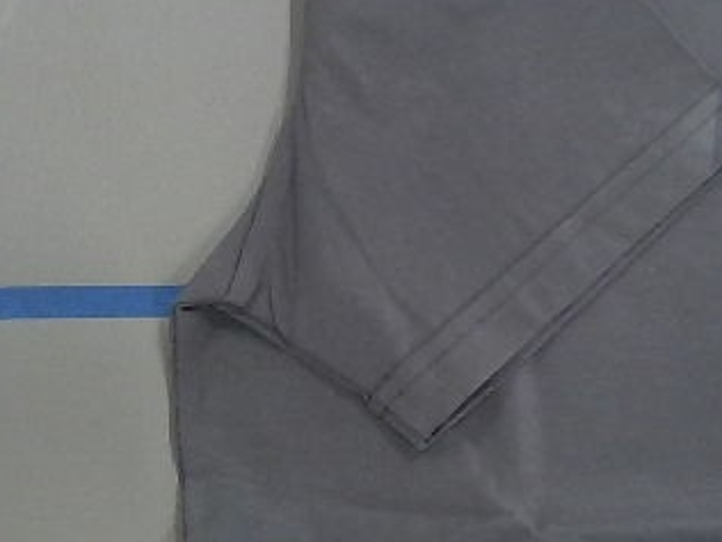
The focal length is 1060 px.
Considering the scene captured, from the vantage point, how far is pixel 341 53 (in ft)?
1.192

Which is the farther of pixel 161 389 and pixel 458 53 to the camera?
pixel 458 53

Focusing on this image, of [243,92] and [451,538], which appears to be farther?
[243,92]

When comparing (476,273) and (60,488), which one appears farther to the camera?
(476,273)

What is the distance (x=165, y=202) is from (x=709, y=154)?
186 mm

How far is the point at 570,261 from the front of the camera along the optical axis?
1.150 feet

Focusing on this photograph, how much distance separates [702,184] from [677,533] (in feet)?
0.389

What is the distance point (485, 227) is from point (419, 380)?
0.056m

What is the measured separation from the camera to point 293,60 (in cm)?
36.2

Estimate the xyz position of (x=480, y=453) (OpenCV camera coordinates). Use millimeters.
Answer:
(38, 57, 332)

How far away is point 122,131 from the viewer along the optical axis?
34.7cm

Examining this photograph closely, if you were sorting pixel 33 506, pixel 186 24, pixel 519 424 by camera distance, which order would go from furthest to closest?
pixel 186 24, pixel 519 424, pixel 33 506

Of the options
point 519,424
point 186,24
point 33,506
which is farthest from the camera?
point 186,24

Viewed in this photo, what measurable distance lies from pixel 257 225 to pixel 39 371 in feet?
0.264

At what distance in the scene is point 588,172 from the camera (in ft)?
1.182

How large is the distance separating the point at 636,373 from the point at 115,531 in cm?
17.0

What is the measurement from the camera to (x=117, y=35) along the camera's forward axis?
356 millimetres

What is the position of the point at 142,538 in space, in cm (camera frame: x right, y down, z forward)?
(-6.4, 7.9, 31.3)

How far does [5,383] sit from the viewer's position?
320mm

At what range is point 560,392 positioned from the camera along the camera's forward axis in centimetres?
33.9

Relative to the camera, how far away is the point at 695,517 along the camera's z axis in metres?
0.333

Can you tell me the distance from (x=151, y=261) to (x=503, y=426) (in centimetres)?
12.3

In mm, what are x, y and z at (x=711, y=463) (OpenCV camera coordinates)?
(113, 62, 339)
